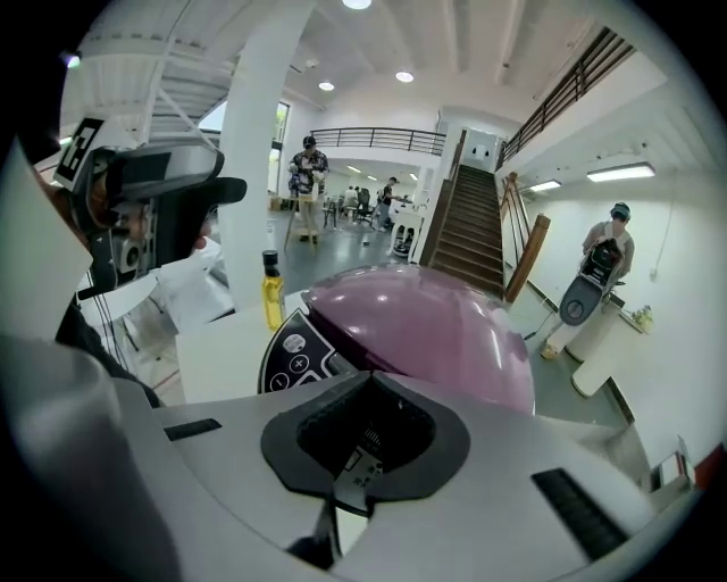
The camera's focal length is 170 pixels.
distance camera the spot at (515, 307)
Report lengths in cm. 199.7
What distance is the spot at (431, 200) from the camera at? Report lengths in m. 2.106
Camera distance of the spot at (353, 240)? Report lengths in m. 3.369
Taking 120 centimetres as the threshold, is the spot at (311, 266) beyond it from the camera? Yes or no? yes
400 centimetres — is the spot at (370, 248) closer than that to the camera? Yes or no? yes
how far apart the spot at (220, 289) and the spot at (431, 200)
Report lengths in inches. 106.9
